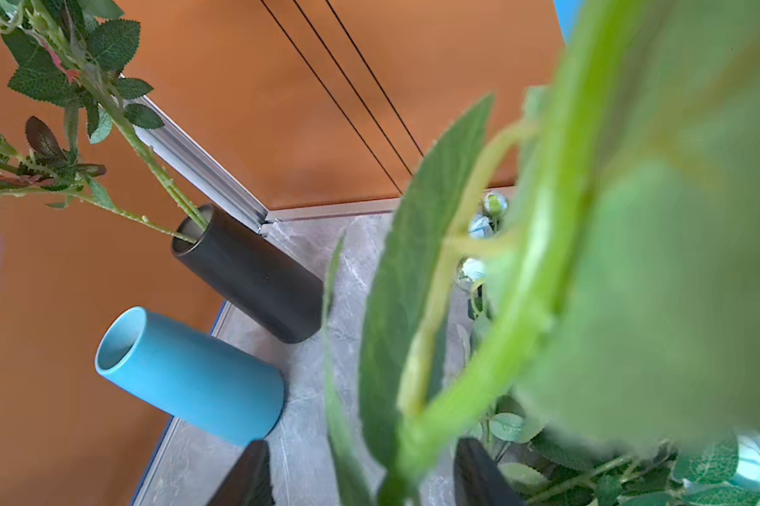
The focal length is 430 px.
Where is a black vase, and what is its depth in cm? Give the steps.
Location: (258, 277)
Edges: (184, 220), (320, 325)
Apparent size = √((320 - 184)² + (325 - 220)²) = 172 px
True size ≈ 21.6 cm
Depth = focal length × true size / apparent size = 430 × 21.6 / 172 = 54.0 cm
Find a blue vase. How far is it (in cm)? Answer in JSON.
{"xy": [177, 367], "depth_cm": 44.8}
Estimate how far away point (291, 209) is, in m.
0.843
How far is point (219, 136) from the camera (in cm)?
71.8
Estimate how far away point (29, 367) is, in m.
0.585
